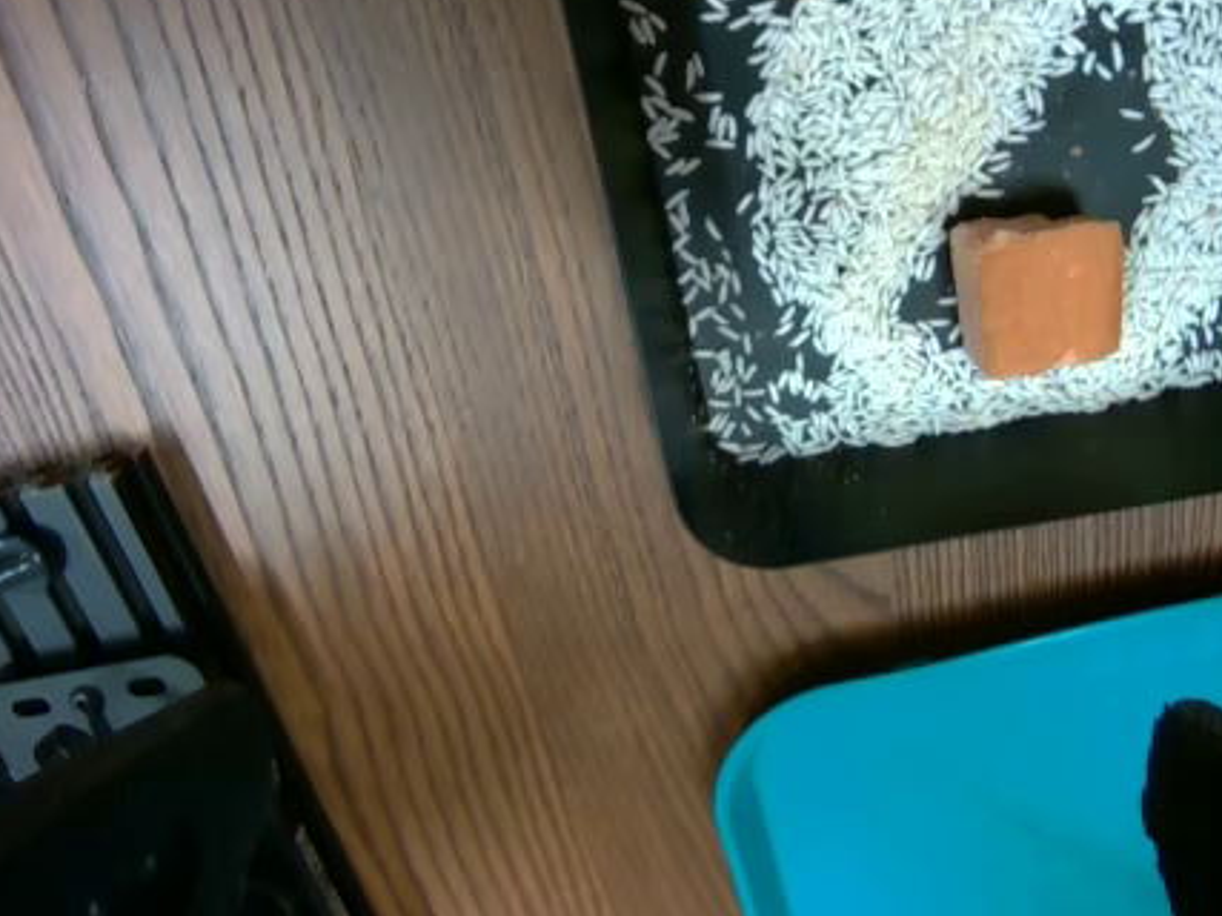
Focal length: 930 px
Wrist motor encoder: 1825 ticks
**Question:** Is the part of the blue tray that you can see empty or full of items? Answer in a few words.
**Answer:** It looks empty.

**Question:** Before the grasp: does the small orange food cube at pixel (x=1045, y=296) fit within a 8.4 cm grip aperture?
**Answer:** yep

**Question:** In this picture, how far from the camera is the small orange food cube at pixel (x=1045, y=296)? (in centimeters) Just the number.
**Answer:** 22.5

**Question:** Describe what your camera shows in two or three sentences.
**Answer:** A wooden surface with dark grain fills much of the view. A black tray at the upper right holds scattered white rice-like grains and an orange block, and part of a bright blue tray sits at the lower right. Dark mechanical parts with some grey metal are at the lower left, and another dark shape shows at the right edge.

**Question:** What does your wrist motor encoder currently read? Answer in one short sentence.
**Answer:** The wrist motor encoder reads 1825 ticks.

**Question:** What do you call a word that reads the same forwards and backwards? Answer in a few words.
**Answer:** A palindrome.

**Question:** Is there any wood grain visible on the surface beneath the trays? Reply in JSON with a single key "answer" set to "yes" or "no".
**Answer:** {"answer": "yes"}

